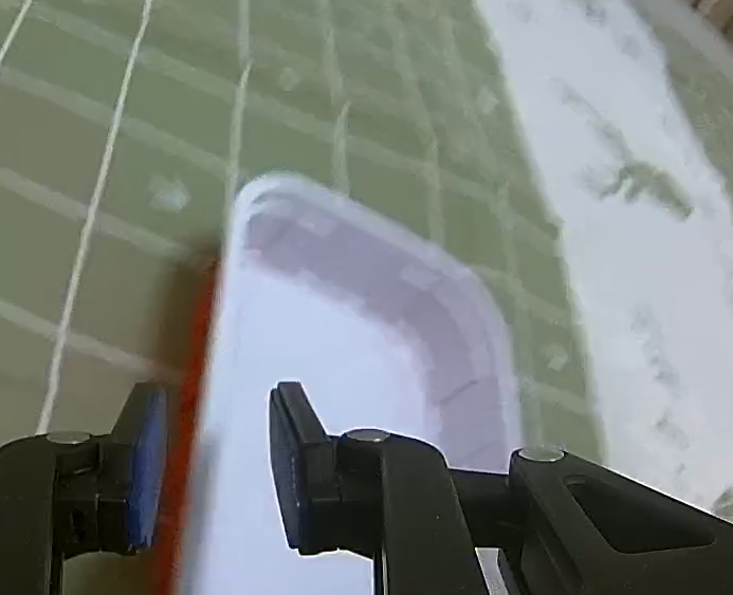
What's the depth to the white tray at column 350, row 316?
~29.2 cm
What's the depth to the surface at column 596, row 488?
~9.3 cm
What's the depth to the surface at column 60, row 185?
~24.7 cm
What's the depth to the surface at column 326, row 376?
~26.9 cm
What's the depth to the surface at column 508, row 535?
~9.9 cm
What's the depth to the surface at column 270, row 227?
~26.3 cm
